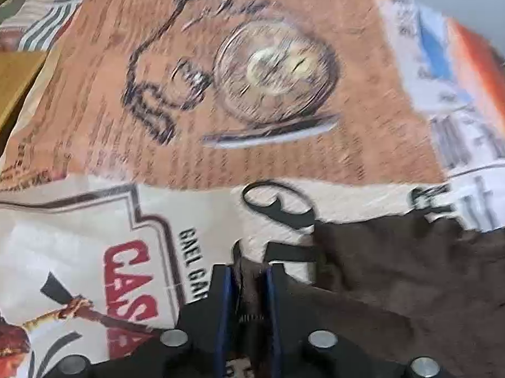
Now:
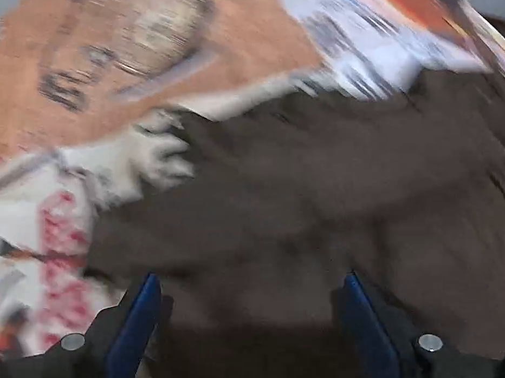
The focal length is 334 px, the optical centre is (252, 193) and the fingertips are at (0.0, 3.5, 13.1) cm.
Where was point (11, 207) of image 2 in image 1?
[68, 240]
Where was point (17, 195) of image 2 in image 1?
[77, 227]
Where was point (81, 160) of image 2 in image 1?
[160, 206]
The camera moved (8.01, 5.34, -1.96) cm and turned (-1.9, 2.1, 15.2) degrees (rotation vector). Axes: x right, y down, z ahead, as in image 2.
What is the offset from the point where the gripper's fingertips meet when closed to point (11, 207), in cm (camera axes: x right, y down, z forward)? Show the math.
Same point in image 1: (68, 240)
Lens distortion: too large to triangulate
Estimated depth ≈ 25.0 cm
Right of the camera ≈ -22.3 cm
Down from the camera ≈ 1.3 cm
From the fingertips = (right, down, depth) - fingertips = (-22.3, 1.3, 25.0) - (0.0, 3.5, 13.1) = (-22.3, -2.2, 11.9) cm
If I closed now, would that point be between the fingertips? no
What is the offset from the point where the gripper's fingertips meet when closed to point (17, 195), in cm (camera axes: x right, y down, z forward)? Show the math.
Same point in image 1: (77, 227)
Lens distortion: too large to triangulate
Estimated depth ≈ 25.8 cm
Right of the camera ≈ -22.2 cm
Down from the camera ≈ 0.2 cm
From the fingertips = (right, down, depth) - fingertips = (-22.2, 0.2, 25.8) - (0.0, 3.5, 13.1) = (-22.2, -3.3, 12.7) cm
If I closed now, would that point be between the fingertips? no
